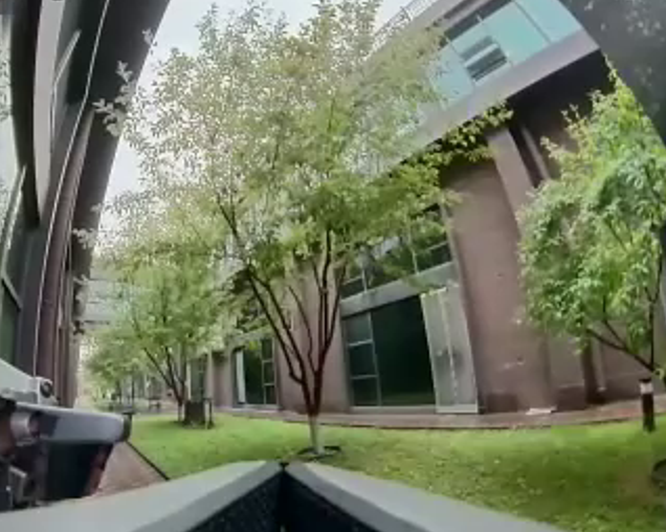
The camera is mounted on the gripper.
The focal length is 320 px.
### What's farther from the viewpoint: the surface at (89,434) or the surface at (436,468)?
the surface at (436,468)

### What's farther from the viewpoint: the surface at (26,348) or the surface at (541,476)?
the surface at (541,476)

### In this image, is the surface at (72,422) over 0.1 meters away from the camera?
yep

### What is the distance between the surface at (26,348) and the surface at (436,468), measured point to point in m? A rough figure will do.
3.8 meters

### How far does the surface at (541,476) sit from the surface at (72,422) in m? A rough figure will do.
3.1 meters

